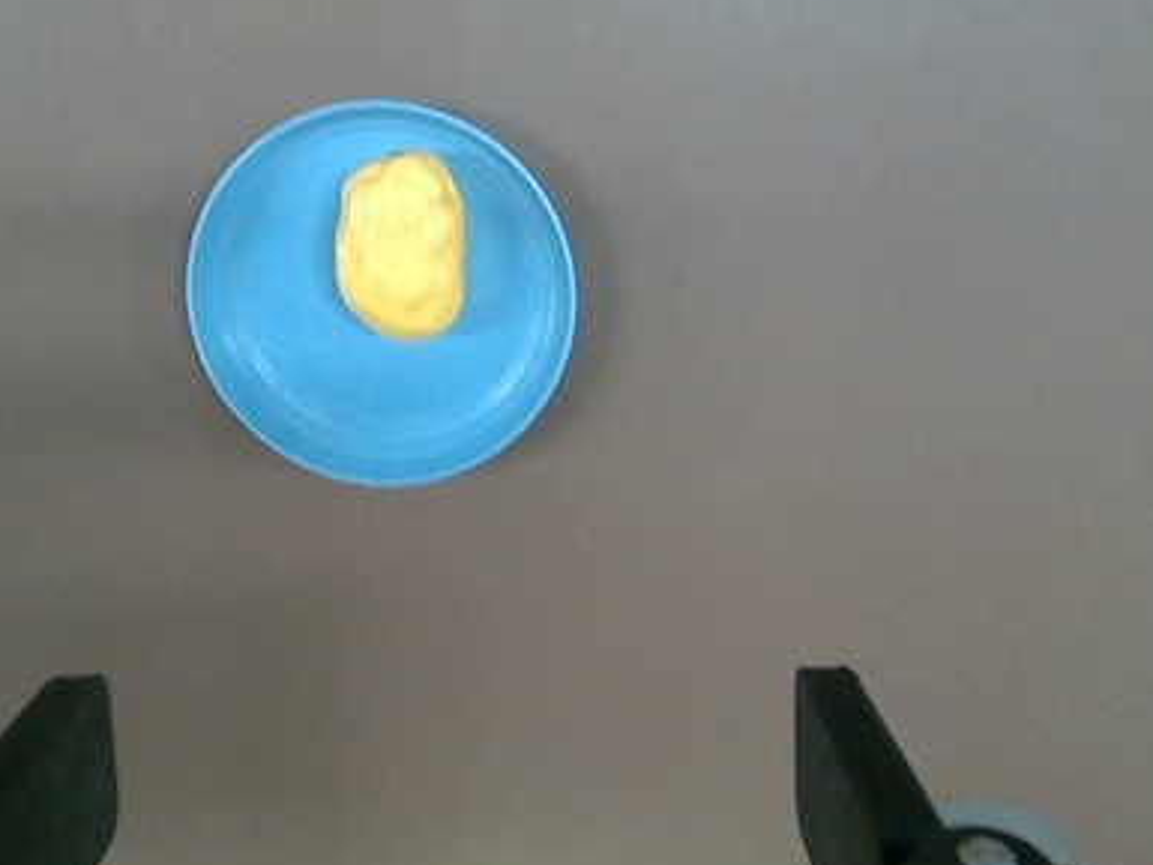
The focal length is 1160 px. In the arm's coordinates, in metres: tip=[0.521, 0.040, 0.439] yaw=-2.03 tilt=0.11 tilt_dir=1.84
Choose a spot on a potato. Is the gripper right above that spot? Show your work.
Potato: pixel (402, 252)
Spot straight below the gripper: (568, 233)
Error right in the image ≈ -0.076 m
Error up in the image ≈ -0.005 m
Image right, in the arm's axes = (cos(yaw), sin(yaw)) = (cos(-2.03), sin(-2.03)) = (-0.443, -0.896)
Image up, in the arm's axes = (-sin(yaw), cos(yaw)) = (0.896, -0.443)
Move = error right × image right + error up × image up = -0.076 × (-0.443, -0.896) + (-0.005) × (0.896, -0.443) = (0.029, 0.070) m
Target = tip + move = (0.521, 0.040) + (0.029, 0.070) = (0.550, 0.110) m
Length of the move = √(0.029² + 0.070²) = 0.076 m
Lined up (within 0.02 m)? 0.076 ≥ 0.02, so no
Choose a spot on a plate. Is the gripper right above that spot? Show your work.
Plate: pixel (498, 369)
Spot straight below the gripper: (568, 233)
Error right in the image ≈ -0.036 m
Error up in the image ≈ -0.074 m
Image right, in the arm's axes = (cos(yaw), sin(yaw)) = (cos(-2.03), sin(-2.03)) = (-0.443, -0.896)
Image up, in the arm's axes = (-sin(yaw), cos(yaw)) = (0.896, -0.443)
Move = error right × image right + error up × image up = -0.036 × (-0.443, -0.896) + (-0.074) × (0.896, -0.443) = (-0.050, 0.065) m
Target = tip + move = (0.521, 0.040) + (-0.050, 0.065) = (0.471, 0.105) m
Length of the move = √((-0.050)² + 0.065²) = 0.082 m
Lined up (within 0.02 m)? 0.082 ≥ 0.02, so no
